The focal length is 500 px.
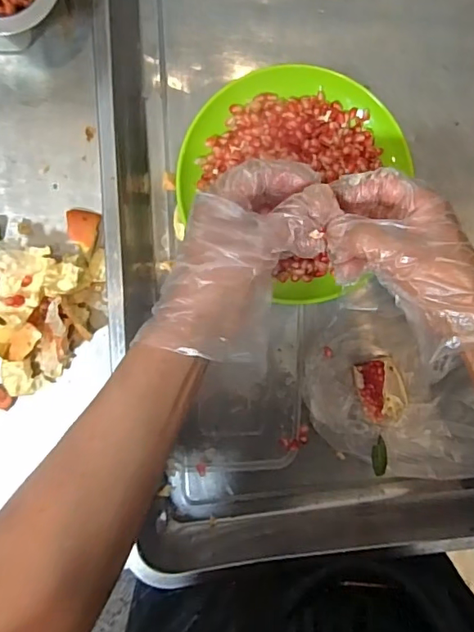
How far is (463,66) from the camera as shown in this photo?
403 millimetres

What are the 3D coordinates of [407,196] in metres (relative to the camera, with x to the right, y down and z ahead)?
(0.114, -0.080, 0.315)

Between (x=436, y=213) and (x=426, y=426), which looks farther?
(x=426, y=426)

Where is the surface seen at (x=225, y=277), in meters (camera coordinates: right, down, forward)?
(-0.005, -0.025, 0.307)

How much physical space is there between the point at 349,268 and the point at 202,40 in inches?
9.36

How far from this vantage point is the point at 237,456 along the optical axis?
45.7cm

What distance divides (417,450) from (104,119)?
1.229 ft

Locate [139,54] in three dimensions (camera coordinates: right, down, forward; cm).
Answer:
(-8.0, -21.7, 40.3)

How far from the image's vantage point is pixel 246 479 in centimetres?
46.5

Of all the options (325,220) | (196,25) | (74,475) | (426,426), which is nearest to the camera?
(74,475)

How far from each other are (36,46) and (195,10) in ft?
0.44

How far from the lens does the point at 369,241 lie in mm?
305

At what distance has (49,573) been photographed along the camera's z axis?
276 mm

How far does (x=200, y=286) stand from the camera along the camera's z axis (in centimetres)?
31.0

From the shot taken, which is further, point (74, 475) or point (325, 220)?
point (325, 220)

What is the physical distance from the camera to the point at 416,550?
1.395 ft

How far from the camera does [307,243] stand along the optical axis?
13.67 inches

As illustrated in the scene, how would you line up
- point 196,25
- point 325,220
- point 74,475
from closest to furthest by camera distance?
point 74,475
point 325,220
point 196,25

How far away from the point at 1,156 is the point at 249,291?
26.2 cm

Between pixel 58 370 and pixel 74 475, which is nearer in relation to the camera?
pixel 74 475

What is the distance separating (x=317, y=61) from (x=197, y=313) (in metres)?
0.26

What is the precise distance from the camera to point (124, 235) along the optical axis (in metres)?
0.42

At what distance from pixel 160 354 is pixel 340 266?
5.14 inches
